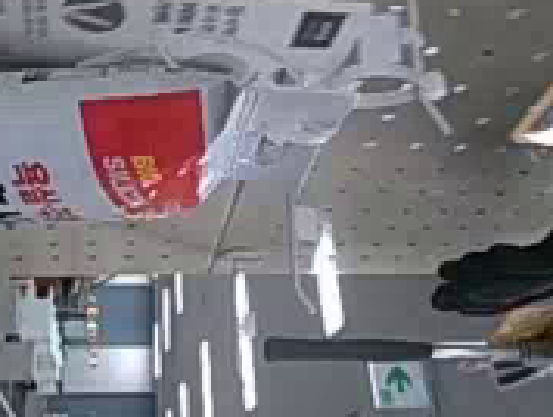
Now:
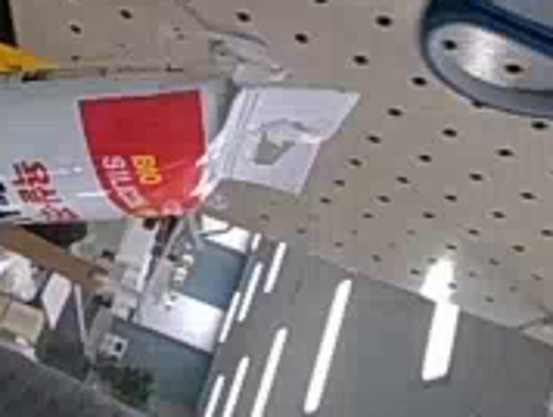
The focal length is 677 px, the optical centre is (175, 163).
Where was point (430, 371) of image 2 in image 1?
[331, 327]
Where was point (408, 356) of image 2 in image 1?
[310, 322]
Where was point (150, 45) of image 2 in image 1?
out of view
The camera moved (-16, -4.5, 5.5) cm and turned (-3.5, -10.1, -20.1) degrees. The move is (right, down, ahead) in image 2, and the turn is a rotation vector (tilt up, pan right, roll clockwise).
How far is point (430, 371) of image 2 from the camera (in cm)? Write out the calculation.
In image 1: (331, 327)
Lens distortion: small
Corrected for the turn = (331, 327) rotated by (3.5, 10.1, 20.1) degrees = (394, 358)
Disparity in x = 394 - 430 = -36 px
Pixels from centre = 394 - 175 = 219 px
Depth = (focal length * move right - pixels from centre * move ahead) / disparity = (677 * (-16) - 219 * 5.5) / (-36) = (-10832 - 1204.5) / (-36) = -12036.5 / (-36) = 334.3 cm
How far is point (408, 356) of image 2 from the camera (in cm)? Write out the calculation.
In image 1: (310, 322)
Lens distortion: small
Corrected for the turn = (310, 322) rotated by (3.5, 10.1, 20.1) degrees = (375, 344)
Disparity in x = 375 - 408 = -33 px
Pixels from centre = 375 - 175 = 200 px
Depth = (focal length * move right - pixels from centre * move ahead) / disparity = (677 * (-16) - 200 * 5.5) / (-33) = (-10832 - 1100) / (-33) = -11932 / (-33) = 361.6 cm
